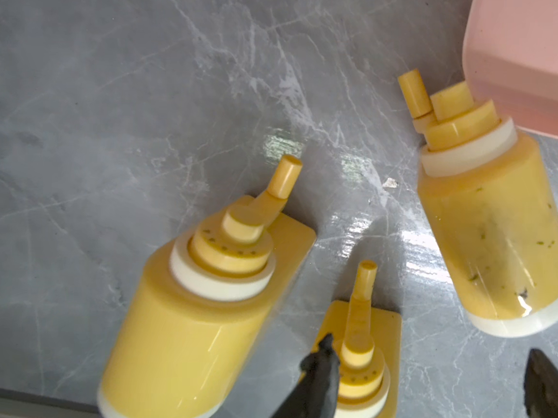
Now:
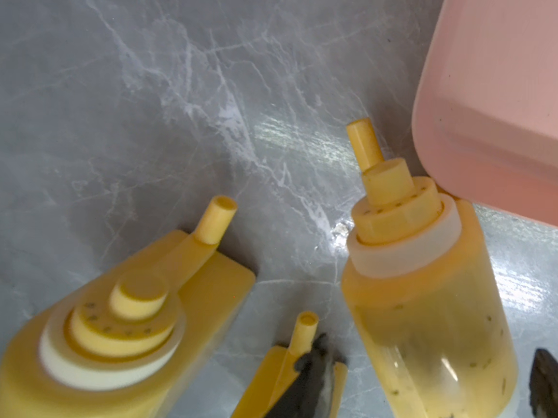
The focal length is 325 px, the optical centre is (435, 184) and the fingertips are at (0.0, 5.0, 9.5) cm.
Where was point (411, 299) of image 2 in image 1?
[487, 184]
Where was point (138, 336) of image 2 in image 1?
[247, 256]
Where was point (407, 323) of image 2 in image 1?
[486, 203]
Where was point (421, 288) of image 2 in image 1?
[493, 176]
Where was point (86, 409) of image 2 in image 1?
[215, 315]
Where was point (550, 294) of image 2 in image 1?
out of view
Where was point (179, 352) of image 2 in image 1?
[273, 280]
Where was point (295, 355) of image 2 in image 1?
[360, 299]
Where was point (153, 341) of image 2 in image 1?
[257, 263]
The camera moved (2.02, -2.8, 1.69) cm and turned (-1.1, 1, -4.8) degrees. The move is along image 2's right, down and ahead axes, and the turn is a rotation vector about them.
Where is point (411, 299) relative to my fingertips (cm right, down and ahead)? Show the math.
Same point in image 1: (487, 184)
Lens distortion: small
Without the rotation = (487, 184) rotated by (1.1, -1, 4.8) degrees = (481, 182)
Parallax in y = 182 - 299 = -117 px
Pixels from centre = 182 - 184 = -2 px
Depth = (focal length · move down - pixels from centre · move ahead) / parallax = (325 · (-2.8) - (-2) · 1.69) / (-117) = (-910 - (-3.38)) / (-117) = -906.62 / (-117) = 7.7 cm
Right of the camera = (x - centre x) · depth / focal length = (411 - 435) · 7.7 / 325 = -0.6 cm
Down from the camera = (y - centre y) · depth / focal length = (299 - 184) · 7.7 / 325 = 2.7 cm
From the fingertips = (right, down, depth) - fingertips = (-0.6, 2.7, 7.7) - (0.0, 5.0, 9.5) = (-0.6, -2.3, -1.8) cm
Would the fingertips close on that exact spot? no
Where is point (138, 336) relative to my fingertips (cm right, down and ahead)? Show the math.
Same point in image 1: (247, 256)
Lens distortion: small
Without the rotation = (247, 256) rotated by (1.1, -1, 4.8) degrees = (235, 234)
Parallax in y = 234 - 336 = -102 px
Pixels from centre = 234 - 184 = 50 px
Depth = (focal length · move down - pixels from centre · move ahead) / parallax = (325 · (-2.8) - 50 · 1.69) / (-102) = (-910 - 84.5) / (-102) = -994.5 / (-102) = 9.8 cm
Right of the camera ≈ -8.9 cm
Down from the camera ≈ 4.3 cm
From the fingertips = (right, down, depth) - fingertips = (-8.9, 4.3, 9.8) - (0.0, 5.0, 9.5) = (-8.9, -0.7, 0.3) cm
Would the fingertips close on that exact spot? no
